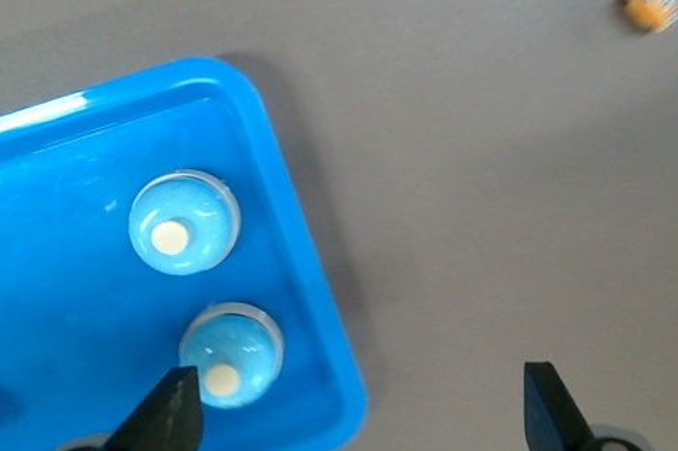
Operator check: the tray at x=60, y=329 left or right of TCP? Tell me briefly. Going by the photo, left.
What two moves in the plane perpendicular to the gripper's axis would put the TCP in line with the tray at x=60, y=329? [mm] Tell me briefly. Shift 206 millimeters left and 63 millimeters down.
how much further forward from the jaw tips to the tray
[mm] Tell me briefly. 186 millimeters along the approach axis.
